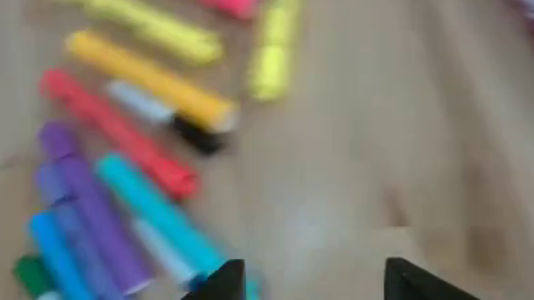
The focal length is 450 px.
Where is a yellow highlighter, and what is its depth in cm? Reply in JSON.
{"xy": [273, 53], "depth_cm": 24.2}
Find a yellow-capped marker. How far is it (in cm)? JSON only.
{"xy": [204, 108], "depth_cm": 25.0}
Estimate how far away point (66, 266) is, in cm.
26.5
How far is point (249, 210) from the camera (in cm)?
25.4
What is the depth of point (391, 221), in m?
0.234
